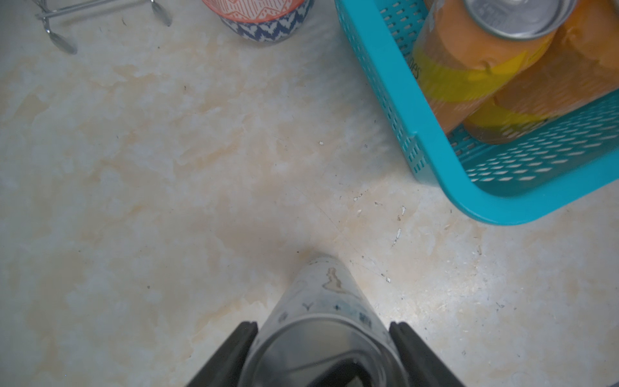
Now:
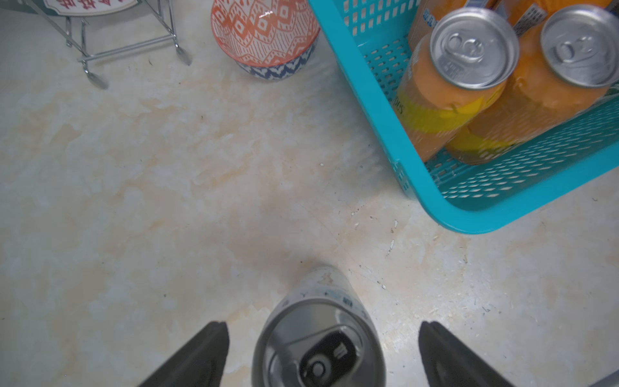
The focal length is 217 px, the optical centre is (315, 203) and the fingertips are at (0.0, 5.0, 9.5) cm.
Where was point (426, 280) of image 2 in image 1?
[435, 272]
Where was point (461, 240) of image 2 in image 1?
[476, 229]
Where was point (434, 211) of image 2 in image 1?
[455, 195]
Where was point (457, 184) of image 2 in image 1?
[475, 166]
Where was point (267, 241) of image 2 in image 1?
[260, 229]
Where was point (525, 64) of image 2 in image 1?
[582, 9]
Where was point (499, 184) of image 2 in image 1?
[533, 166]
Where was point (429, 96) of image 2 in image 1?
[457, 52]
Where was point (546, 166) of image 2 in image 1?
[592, 143]
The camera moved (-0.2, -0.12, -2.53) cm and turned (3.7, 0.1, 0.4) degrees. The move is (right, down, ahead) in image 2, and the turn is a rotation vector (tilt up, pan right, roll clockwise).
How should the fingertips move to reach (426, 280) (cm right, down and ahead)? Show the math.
Same point in image 1: (435, 272)
Lens distortion: small
Without the rotation = (435, 272) rotated by (-3.7, -0.1, -0.4) degrees = (438, 287)
Parallax in x = 438 - 426 = 12 px
Pixels from centre = 438 - 315 = 123 px
Depth = (focal length × move right - pixels from centre × move ahead) / parallax = (217 × (-0.2) - 123 × (-2.53)) / 12 = (-43.4 - (-311.19)) / 12 = 267.79 / 12 = 22.3 cm
Right of the camera ≈ 11.3 cm
Down from the camera ≈ 7.4 cm
Offset = (right, down, depth) - fingertips = (11.3, 7.4, 22.3) - (0.0, 5.0, 9.5) = (11.3, 2.4, 12.8) cm
Between the fingers? no
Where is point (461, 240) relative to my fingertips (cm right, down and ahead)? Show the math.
Same point in image 1: (476, 229)
Lens distortion: small
Without the rotation = (476, 229) rotated by (-3.7, -0.1, -0.4) degrees = (477, 242)
Parallax in x = 477 - 461 = 16 px
Pixels from centre = 477 - 315 = 162 px
Depth = (focal length × move right - pixels from centre × move ahead) / parallax = (217 × (-0.2) - 162 × (-2.53)) / 16 = (-43.4 - (-409.86)) / 16 = 366.46 / 16 = 22.9 cm
Right of the camera ≈ 15.4 cm
Down from the camera ≈ 3.6 cm
Offset = (right, down, depth) - fingertips = (15.4, 3.6, 22.9) - (0.0, 5.0, 9.5) = (15.4, -1.4, 13.4) cm
Between the fingers? no
